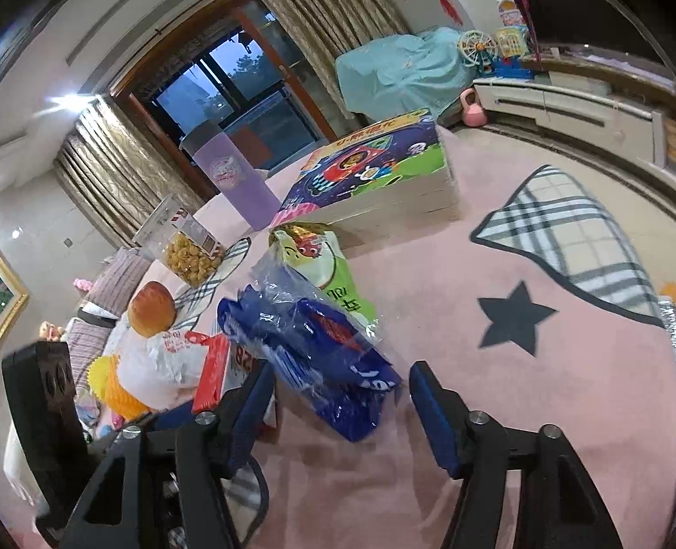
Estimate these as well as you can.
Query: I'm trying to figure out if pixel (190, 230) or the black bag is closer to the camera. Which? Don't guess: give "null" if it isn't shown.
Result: null
Query: Please give distance of pixel (284, 232) from pixel (416, 227). I need it in cm.
Result: 10.3 cm
Query: Where in the image can you see a carton? Don't guess: give "null" if it isn't shown.
Result: (213, 375)
Query: is the green snack bag behind pixel (493, 136) depth-wise
Return a boolean. Don't guess: give "null" if it isn't shown.
Result: false
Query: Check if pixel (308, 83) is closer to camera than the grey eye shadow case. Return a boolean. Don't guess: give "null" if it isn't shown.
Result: null
